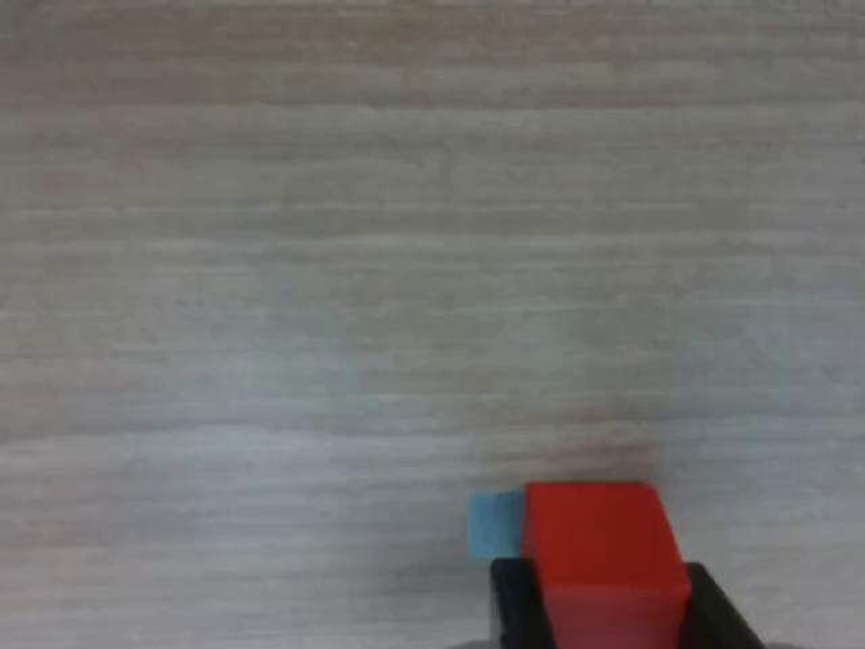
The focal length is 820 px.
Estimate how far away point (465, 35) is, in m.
0.118
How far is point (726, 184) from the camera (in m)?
0.132
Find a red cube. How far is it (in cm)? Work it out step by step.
Location: (599, 541)
Opposite edges: (535, 565), (684, 565)
Size in the image = 684 - 535 = 149 px
True size ≈ 2.5 cm
Distance = focal length * true size / size in the image = 820 * 2.5 / 149 = 13.8 cm
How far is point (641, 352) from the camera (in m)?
0.148
